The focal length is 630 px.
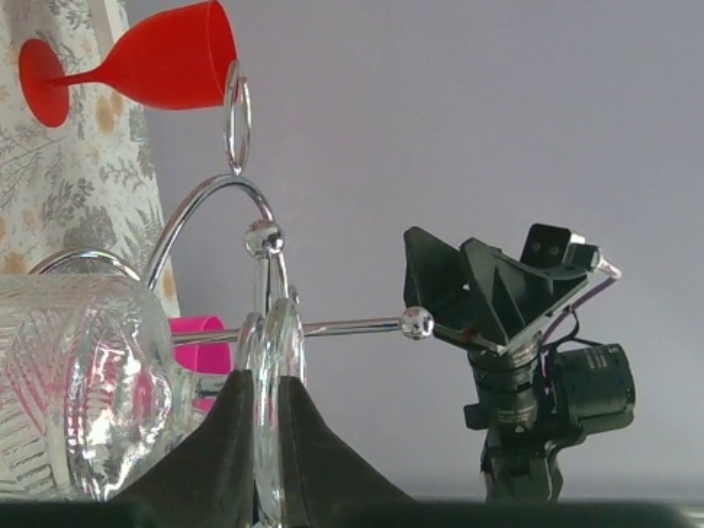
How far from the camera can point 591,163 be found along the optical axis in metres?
0.836

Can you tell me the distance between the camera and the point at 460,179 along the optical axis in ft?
2.773

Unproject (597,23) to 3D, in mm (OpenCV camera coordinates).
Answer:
(281, -278, 779)

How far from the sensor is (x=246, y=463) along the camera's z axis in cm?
9.0

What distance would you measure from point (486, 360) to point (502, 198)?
0.381 metres

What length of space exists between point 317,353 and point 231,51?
0.500 metres

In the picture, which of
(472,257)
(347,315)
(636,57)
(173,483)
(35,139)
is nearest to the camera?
(173,483)

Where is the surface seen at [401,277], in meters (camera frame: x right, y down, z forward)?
(0.066, 0.020, 0.891)

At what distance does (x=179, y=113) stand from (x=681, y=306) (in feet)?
2.400

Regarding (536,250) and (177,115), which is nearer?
(536,250)

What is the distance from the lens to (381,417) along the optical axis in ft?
3.170

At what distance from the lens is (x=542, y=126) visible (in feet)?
2.693

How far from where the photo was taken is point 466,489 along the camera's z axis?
3.308 feet

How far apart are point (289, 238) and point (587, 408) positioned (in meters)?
0.473

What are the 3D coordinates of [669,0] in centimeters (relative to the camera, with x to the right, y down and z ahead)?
(35.6, -29.7, 76.8)

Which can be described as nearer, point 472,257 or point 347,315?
point 472,257

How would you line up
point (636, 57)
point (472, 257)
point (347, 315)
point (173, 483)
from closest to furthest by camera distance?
point (173, 483) < point (472, 257) < point (636, 57) < point (347, 315)

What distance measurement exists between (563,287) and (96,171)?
45.3 cm

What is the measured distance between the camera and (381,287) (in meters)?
0.898

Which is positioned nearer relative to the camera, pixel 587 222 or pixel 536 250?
pixel 536 250

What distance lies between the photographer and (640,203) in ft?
2.798

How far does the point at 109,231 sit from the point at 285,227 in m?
0.285

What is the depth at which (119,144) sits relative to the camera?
67.6 centimetres
